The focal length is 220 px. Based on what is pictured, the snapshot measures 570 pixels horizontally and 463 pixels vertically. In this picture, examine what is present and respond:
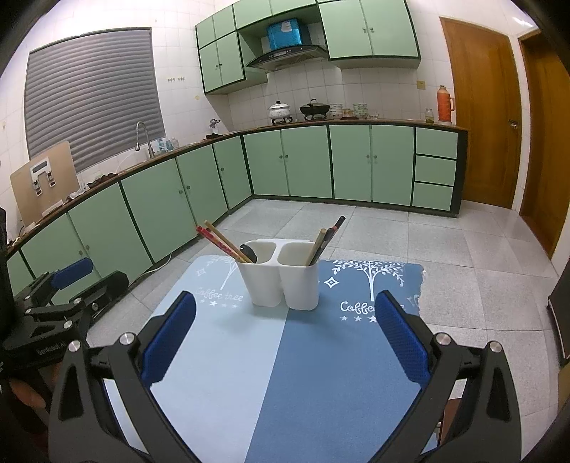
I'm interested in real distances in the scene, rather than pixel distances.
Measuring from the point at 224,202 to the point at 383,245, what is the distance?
147.6cm

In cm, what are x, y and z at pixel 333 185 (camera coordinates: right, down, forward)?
(44.0, -43.3, 194.4)

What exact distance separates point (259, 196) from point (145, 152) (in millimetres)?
1340

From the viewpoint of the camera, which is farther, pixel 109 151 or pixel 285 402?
pixel 109 151

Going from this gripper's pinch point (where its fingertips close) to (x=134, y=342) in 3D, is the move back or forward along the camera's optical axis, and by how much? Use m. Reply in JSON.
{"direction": "back", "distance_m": 0.066}

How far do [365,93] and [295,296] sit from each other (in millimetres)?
2205

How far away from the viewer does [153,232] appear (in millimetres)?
1415

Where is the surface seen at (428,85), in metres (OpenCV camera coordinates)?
(1.383, -1.428, 1.408)

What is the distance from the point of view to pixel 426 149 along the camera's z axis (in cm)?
136.2

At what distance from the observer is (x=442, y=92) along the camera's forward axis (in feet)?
3.737

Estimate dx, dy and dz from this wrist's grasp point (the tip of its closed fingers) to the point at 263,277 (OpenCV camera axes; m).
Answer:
(-0.040, 0.044, 0.258)

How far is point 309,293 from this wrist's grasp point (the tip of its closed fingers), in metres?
0.274

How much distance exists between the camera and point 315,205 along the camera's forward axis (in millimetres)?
2065

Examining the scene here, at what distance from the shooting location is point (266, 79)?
2.111m

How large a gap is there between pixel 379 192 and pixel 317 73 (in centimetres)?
144.4

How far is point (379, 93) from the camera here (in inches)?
67.09

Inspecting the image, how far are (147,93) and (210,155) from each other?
3.377 feet

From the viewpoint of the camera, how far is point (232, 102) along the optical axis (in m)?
2.503

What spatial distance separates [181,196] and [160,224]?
11.13 inches

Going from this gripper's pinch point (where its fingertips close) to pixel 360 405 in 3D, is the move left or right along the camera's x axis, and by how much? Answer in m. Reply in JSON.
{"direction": "right", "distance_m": 0.108}

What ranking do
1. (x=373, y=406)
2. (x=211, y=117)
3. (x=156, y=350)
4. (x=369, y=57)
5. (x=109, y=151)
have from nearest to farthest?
(x=156, y=350) < (x=373, y=406) < (x=369, y=57) < (x=109, y=151) < (x=211, y=117)

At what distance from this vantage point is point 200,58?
1856 millimetres

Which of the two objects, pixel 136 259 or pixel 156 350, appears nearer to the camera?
pixel 156 350

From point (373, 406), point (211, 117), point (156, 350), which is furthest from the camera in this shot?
point (211, 117)

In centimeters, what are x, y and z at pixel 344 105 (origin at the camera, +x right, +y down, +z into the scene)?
(61.5, -133.2, 194.3)

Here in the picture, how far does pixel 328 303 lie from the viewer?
0.422 metres

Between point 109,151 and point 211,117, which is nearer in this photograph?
point 109,151
